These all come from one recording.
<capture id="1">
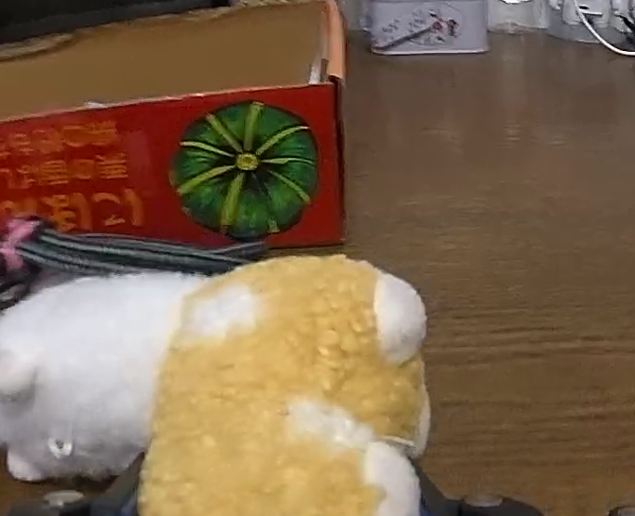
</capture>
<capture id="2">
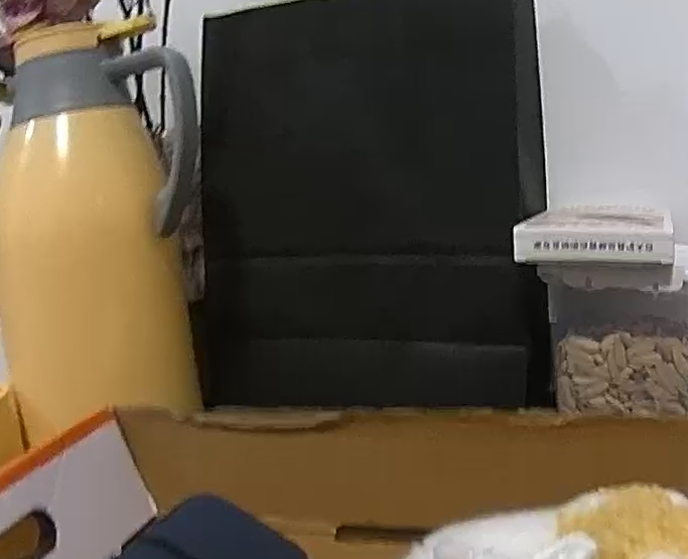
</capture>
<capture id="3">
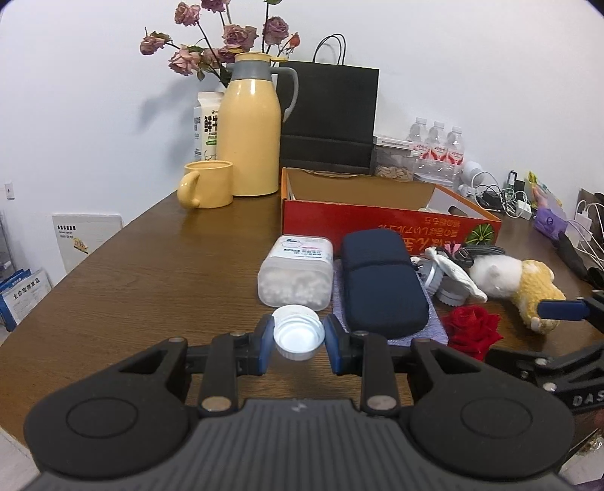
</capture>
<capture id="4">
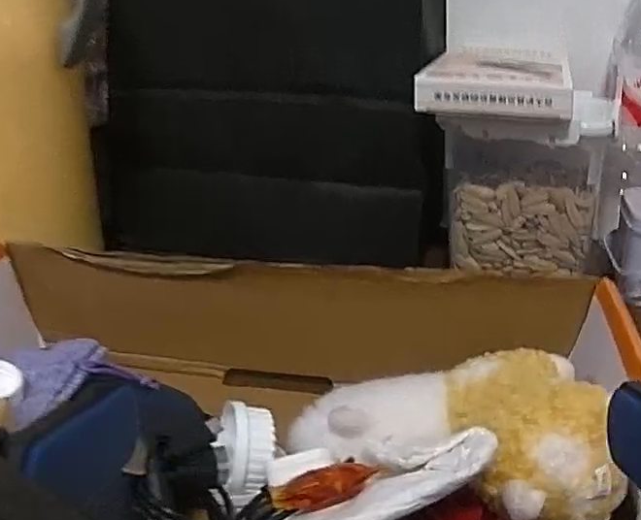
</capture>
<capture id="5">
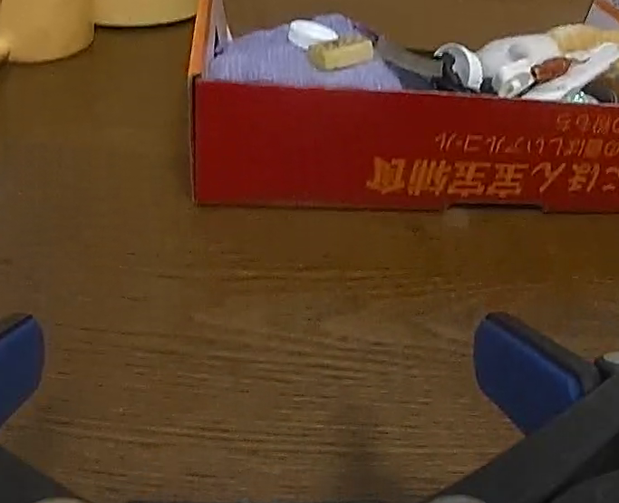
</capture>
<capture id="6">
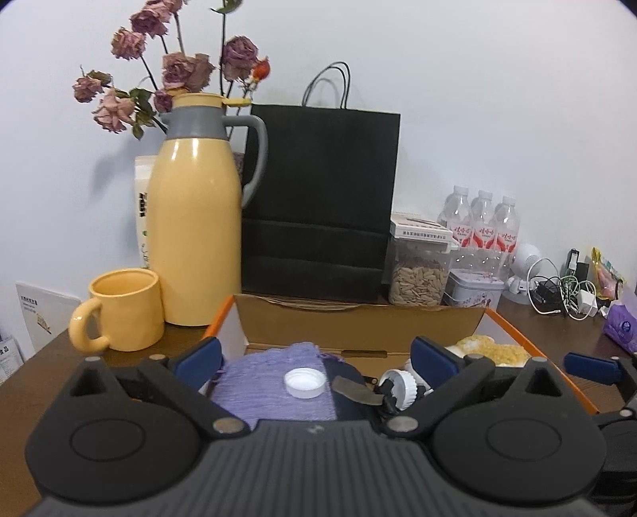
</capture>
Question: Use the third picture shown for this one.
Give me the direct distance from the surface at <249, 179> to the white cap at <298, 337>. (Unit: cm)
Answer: 47.9 cm

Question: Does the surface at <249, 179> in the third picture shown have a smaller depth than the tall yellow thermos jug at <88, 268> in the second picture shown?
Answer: nope

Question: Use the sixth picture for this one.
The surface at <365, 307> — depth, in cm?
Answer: 33.9 cm

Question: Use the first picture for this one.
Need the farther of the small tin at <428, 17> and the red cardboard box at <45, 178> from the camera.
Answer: the small tin

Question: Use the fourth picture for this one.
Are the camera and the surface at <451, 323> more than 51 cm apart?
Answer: nope

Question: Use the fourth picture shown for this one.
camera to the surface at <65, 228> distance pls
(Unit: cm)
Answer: 47.8 cm

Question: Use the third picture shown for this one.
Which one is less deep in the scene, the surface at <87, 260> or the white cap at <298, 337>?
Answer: the white cap at <298, 337>

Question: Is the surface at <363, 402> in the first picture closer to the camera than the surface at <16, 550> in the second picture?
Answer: yep

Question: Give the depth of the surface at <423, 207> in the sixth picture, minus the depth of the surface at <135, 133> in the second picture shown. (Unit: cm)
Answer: 8.6 cm

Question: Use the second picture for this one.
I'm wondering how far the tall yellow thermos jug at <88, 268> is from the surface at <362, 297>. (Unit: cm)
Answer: 19.6 cm

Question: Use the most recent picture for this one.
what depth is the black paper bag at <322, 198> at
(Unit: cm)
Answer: 48.0 cm

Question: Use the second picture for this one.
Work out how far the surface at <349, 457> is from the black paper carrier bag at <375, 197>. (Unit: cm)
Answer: 22.1 cm

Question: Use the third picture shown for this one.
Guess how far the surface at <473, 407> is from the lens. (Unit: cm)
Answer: 5.1 cm

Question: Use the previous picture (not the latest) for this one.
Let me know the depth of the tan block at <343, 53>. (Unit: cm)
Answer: 36.6 cm

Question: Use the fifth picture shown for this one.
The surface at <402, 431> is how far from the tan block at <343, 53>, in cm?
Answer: 21.6 cm

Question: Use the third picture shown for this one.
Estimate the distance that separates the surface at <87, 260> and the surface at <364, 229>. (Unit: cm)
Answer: 37.2 cm

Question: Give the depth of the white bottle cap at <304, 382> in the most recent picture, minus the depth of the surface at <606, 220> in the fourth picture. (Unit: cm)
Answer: -30.6 cm

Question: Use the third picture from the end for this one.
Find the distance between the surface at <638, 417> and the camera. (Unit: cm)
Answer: 11.7 cm

